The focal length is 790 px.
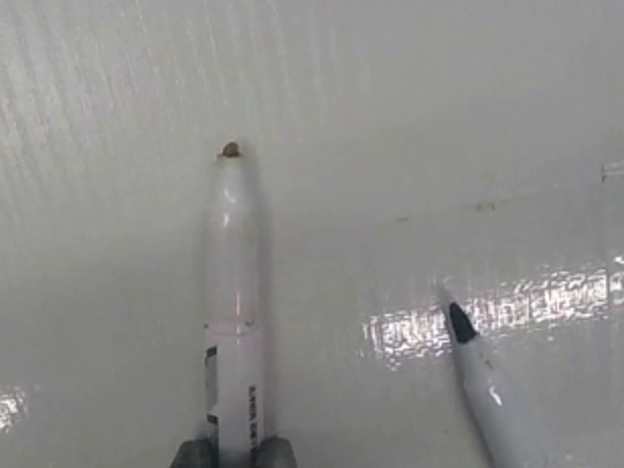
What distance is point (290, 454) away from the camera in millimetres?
130

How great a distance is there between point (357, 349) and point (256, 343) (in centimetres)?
1.9

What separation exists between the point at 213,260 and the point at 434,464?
58mm

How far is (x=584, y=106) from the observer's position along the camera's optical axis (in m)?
0.132

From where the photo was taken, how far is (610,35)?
0.424ft

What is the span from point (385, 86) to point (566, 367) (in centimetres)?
6.0

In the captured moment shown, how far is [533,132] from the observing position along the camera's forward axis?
0.132 meters

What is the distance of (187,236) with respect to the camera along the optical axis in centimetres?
13.3

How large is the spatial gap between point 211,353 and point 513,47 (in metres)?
0.069

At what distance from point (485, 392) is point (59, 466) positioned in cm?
8.0

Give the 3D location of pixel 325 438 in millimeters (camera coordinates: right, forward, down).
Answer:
(2, 144, 38)

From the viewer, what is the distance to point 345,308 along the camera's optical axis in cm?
13.8

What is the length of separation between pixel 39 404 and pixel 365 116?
0.251 feet

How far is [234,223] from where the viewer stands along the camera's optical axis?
12.9 centimetres

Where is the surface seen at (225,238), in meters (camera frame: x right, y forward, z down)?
(-0.014, 0.129, 0.001)

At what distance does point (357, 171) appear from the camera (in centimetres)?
13.2

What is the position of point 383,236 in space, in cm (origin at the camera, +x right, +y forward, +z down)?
(1.2, 13.5, 0.1)

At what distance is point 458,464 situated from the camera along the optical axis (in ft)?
0.481
